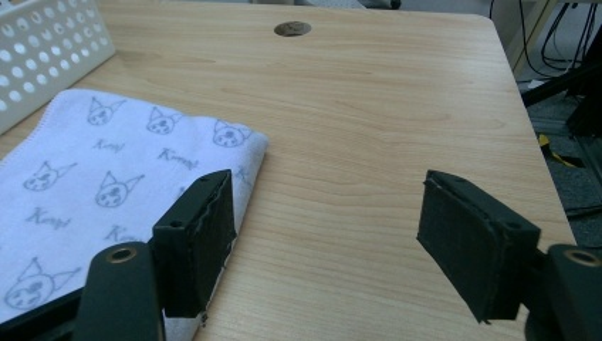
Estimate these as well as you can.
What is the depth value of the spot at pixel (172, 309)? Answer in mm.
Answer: The depth is 70 mm.
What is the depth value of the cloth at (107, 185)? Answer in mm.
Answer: The depth is 187 mm.
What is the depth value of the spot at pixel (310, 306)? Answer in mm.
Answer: The depth is 158 mm.
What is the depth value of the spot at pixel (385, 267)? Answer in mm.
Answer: The depth is 170 mm.
